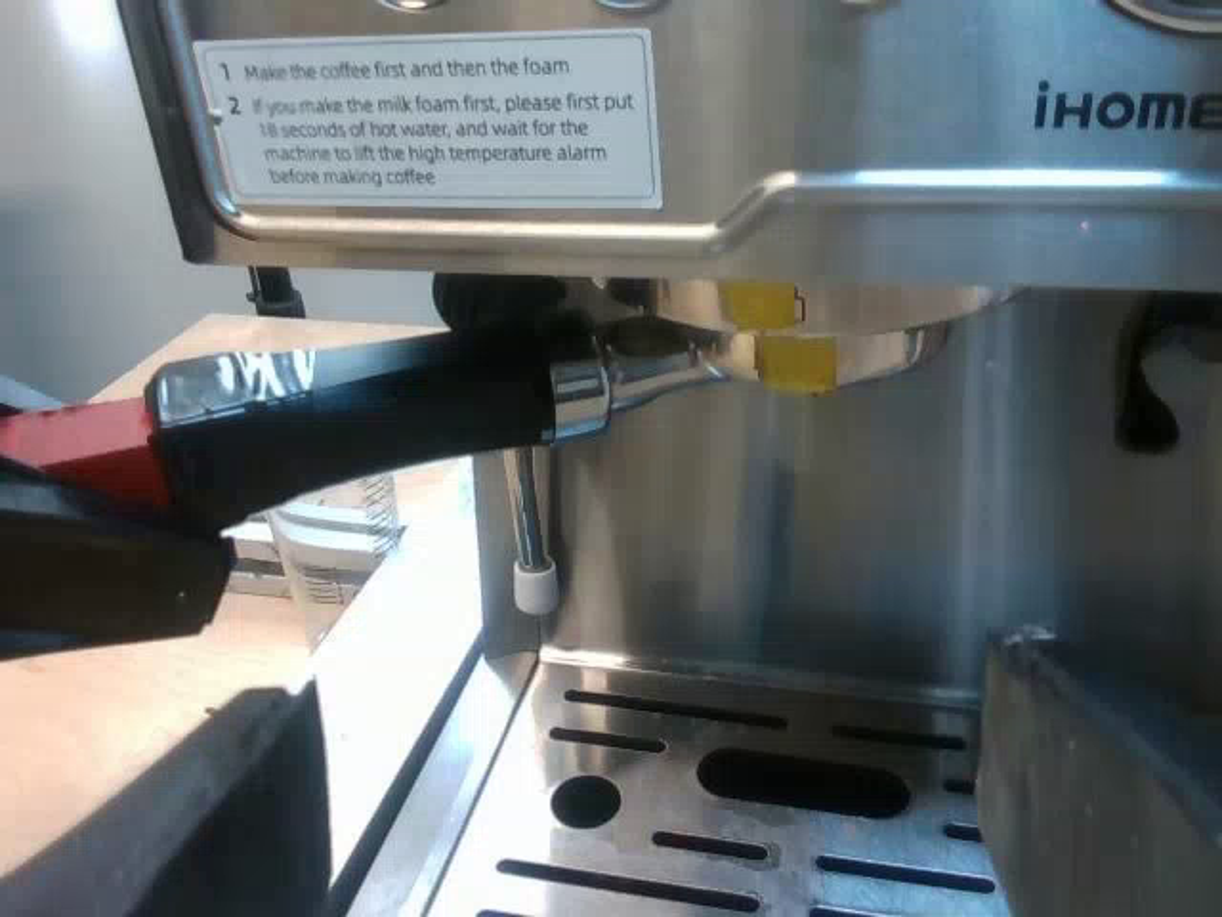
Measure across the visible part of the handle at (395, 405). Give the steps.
Actual span ≈ 7.5 cm
Edge pixels: (161, 453), (549, 375)
Span in pixels = √((549 - 161)² + (453 - 375)²) = 396 px
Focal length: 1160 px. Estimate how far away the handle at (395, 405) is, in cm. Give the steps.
Depth = focal length × actual span / span in pixels = 1160 × 7.5 / 396 = 22.0 cm
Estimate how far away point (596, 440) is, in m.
0.323
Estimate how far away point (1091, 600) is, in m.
0.314
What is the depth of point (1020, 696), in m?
0.101
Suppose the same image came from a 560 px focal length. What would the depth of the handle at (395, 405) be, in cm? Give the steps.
Depth = focal length × actual span / span in pixels = 560 × 7.5 / 396 = 10.6 cm
